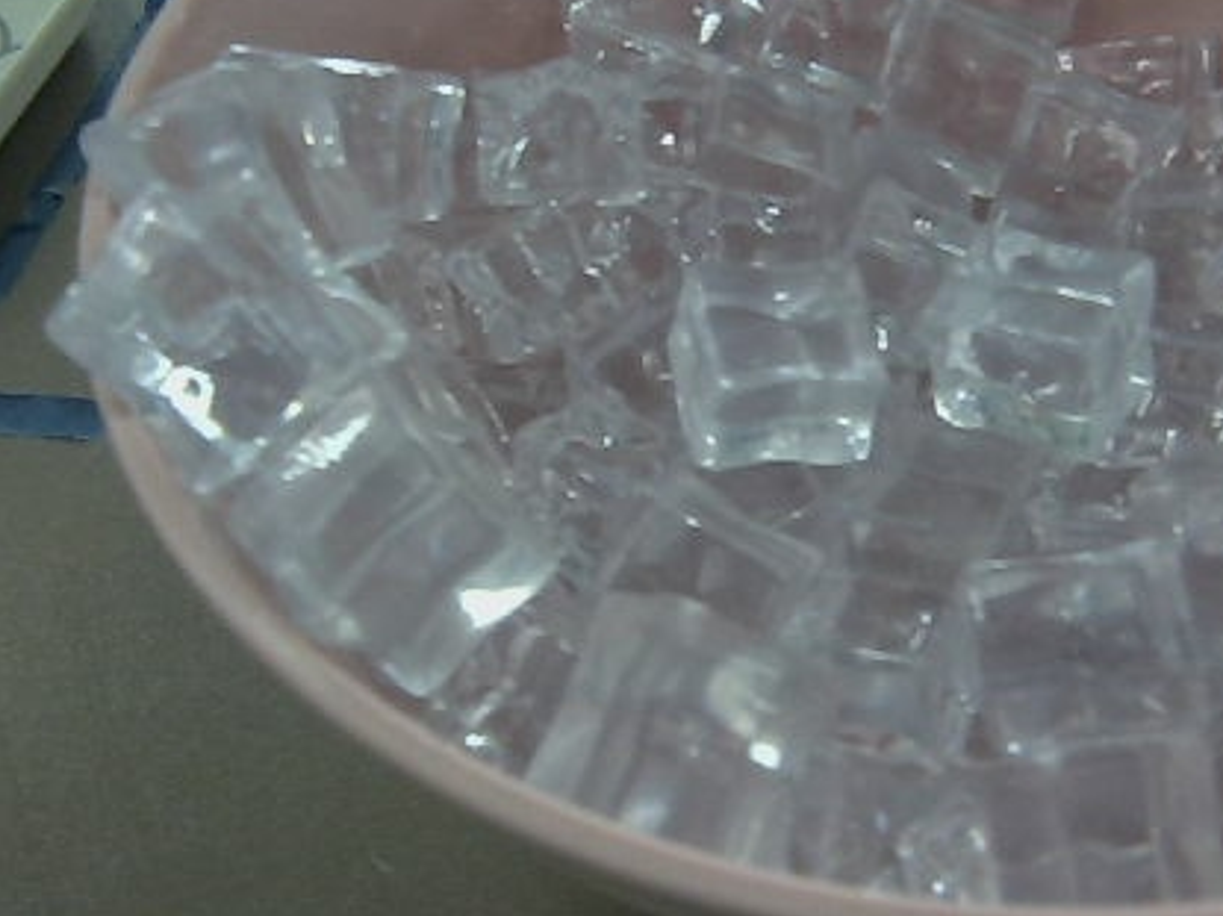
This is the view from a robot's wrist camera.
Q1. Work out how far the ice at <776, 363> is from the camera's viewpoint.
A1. Roughly 17.5 cm

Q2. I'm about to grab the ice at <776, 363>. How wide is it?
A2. Roughly 2.7 cm

